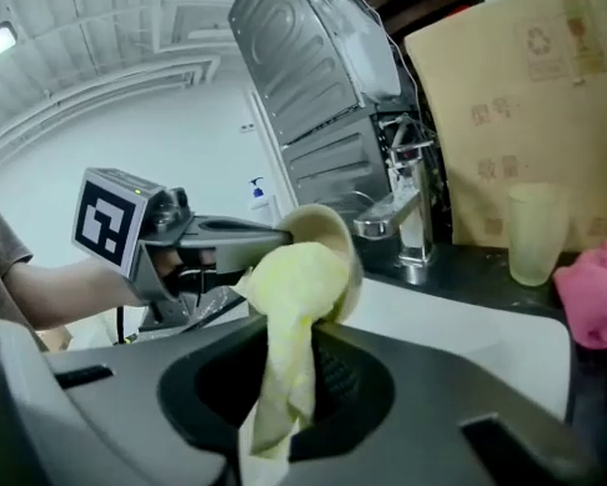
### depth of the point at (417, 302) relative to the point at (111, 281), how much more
0.10 meters

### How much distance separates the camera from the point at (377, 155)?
0.54 meters

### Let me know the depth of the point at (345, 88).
0.47 meters

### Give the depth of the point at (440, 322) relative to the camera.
0.19 meters

